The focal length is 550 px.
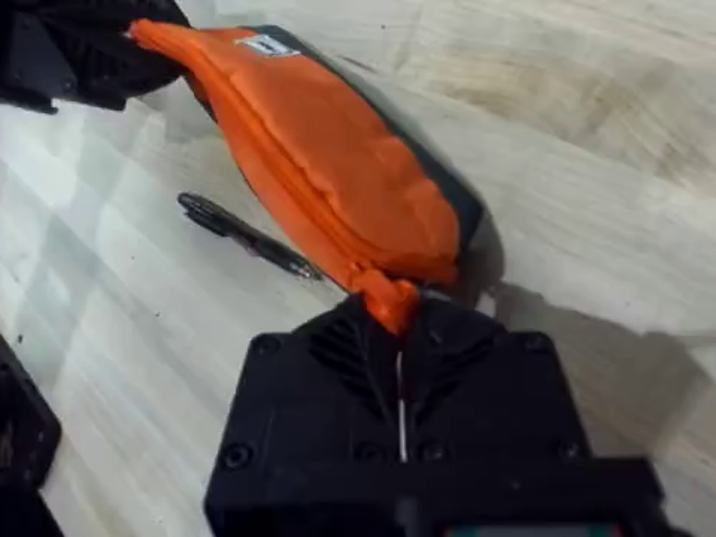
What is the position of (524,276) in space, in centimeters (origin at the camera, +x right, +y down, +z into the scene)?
(7.9, 0.4, 25.4)

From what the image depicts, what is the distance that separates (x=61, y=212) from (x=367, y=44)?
0.36 meters

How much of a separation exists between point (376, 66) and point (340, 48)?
0.107 ft

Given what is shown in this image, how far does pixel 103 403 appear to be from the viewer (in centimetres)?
46.8

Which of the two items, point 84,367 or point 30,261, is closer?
point 84,367

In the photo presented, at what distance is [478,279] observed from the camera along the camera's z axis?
269 mm

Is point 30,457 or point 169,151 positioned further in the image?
point 30,457

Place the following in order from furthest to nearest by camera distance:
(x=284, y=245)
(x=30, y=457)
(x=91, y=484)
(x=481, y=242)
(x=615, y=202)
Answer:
(x=30, y=457), (x=91, y=484), (x=284, y=245), (x=481, y=242), (x=615, y=202)

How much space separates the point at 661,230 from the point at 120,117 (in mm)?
440

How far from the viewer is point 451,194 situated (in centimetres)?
26.2

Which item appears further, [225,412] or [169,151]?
[169,151]

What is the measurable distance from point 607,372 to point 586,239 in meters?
0.06

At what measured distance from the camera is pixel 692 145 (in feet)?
0.70

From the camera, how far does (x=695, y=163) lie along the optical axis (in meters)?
0.21

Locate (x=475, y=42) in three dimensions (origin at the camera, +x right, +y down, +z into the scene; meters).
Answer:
(0.061, -0.118, 0.278)

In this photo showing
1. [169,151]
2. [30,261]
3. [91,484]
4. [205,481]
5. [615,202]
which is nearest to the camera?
[615,202]

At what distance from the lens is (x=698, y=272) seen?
0.21 metres

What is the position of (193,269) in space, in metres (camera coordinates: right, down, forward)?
(-0.120, 0.000, 0.409)

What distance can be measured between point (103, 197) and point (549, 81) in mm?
394

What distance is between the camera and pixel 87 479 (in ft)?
1.56

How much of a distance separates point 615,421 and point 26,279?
56.2cm

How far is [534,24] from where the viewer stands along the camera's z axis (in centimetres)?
25.9

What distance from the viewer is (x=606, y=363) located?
0.23 m
